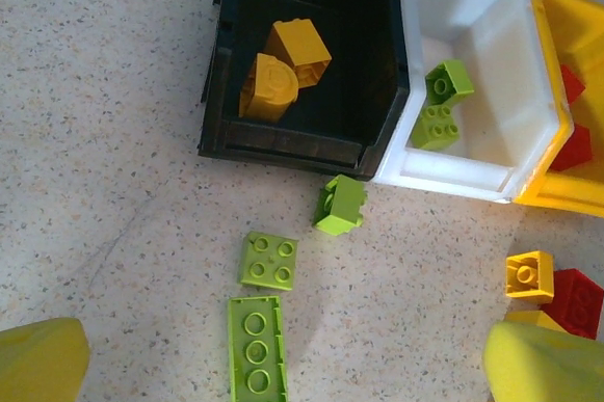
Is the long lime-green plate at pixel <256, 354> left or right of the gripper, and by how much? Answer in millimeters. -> 16 millimeters left
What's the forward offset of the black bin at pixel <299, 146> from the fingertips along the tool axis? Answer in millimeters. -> 178 millimeters
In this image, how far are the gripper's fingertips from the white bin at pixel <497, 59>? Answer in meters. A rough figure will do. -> 0.33 meters
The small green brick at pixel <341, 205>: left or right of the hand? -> right
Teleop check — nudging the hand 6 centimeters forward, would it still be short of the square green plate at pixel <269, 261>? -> yes
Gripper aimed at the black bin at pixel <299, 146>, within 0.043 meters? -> yes
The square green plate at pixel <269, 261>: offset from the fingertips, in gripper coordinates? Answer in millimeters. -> 9 millimeters left, 78 millimeters down and 135 millimeters forward
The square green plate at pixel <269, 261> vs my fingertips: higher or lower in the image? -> higher
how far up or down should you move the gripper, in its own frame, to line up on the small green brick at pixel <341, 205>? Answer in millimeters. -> 54 millimeters down
